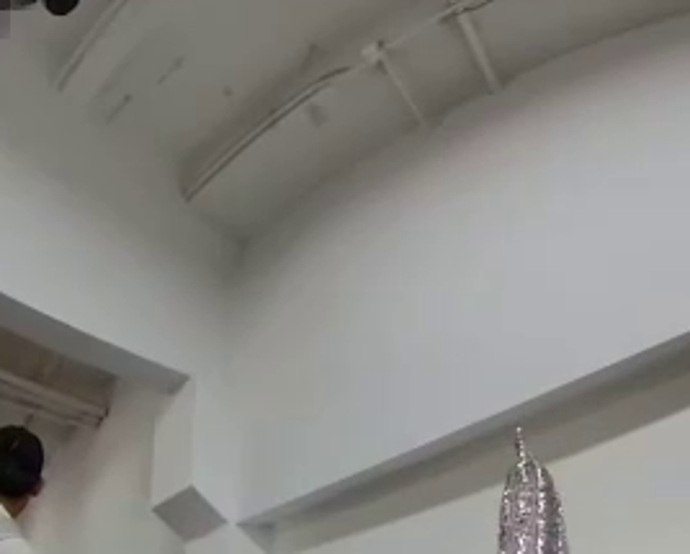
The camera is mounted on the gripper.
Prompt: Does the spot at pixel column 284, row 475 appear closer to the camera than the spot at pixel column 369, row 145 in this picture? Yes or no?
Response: yes

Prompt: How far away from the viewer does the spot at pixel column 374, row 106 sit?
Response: approx. 2.04 metres

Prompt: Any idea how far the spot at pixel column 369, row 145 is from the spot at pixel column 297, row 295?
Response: approx. 0.87 metres

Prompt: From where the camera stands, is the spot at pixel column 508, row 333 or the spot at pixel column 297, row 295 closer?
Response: the spot at pixel column 508, row 333

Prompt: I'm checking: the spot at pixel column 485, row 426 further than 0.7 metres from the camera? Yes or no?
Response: yes

